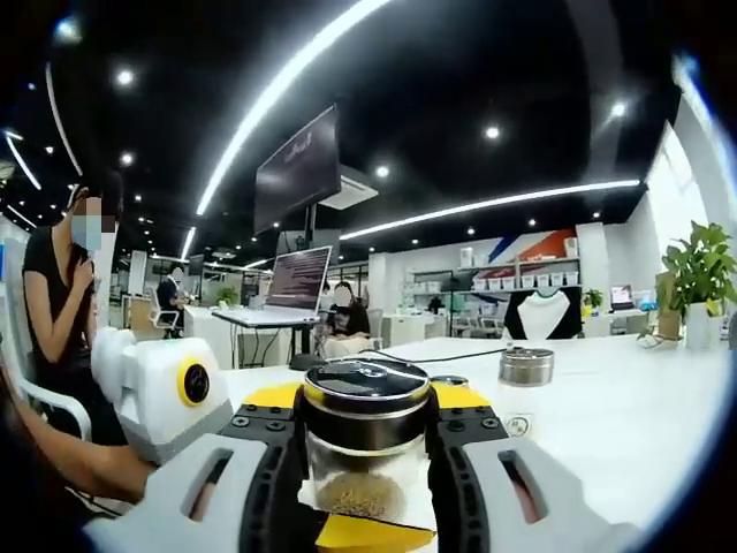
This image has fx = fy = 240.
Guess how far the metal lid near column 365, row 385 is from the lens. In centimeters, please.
9.0
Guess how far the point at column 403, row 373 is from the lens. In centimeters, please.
10.1
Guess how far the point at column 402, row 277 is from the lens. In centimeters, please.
590.6
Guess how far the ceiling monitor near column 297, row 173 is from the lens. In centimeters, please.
80.2
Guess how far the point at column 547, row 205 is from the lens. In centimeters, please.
370.8
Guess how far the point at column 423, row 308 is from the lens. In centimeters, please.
563.5
